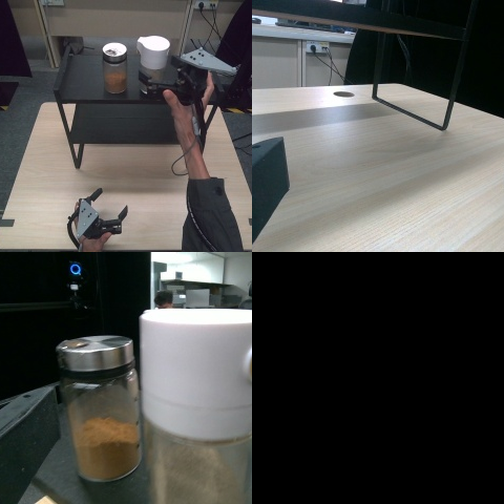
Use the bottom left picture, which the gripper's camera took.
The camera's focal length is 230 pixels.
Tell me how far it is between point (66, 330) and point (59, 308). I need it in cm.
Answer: I'd say 15.5 cm.
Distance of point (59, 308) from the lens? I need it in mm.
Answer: That's 1429 mm.
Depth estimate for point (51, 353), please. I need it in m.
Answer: It's roughly 1.480 m from the lens.
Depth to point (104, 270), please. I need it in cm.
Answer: Looks like 144.0 cm.
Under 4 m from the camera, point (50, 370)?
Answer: Yes
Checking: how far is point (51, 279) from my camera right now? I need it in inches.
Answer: Around 54.3 in.
